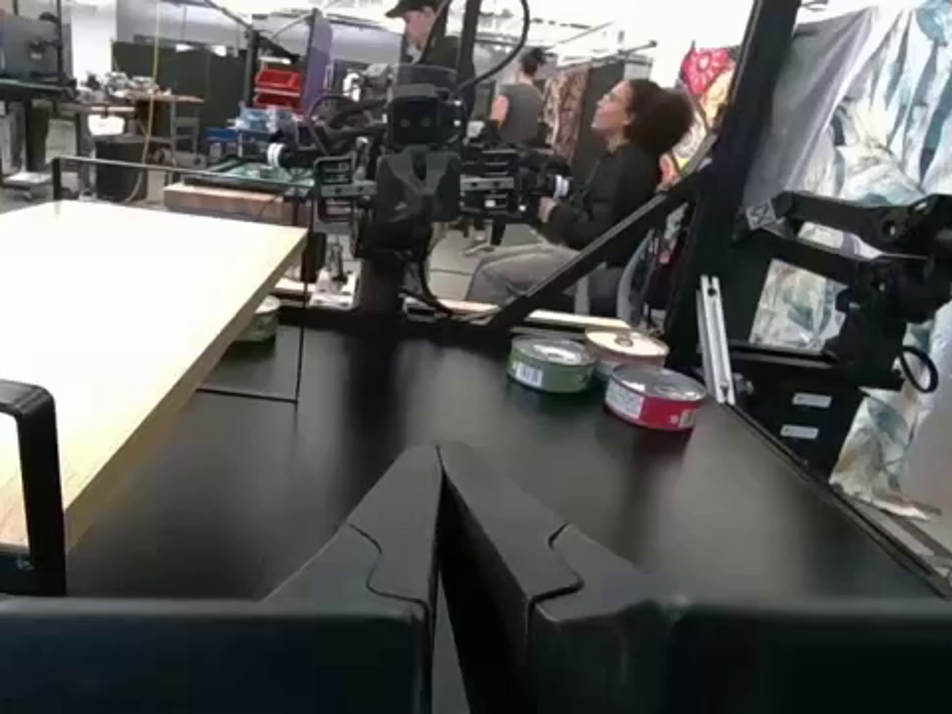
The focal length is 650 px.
**Question:** real length of the green can at (548, 365)? I need it in cm. Just the number.
**Answer:** 8.3

**Question:** What distance separates the green can at (548, 365) from the red-sided can at (653, 397)? I need it in cm. Just the number.
**Answer:** 10.5

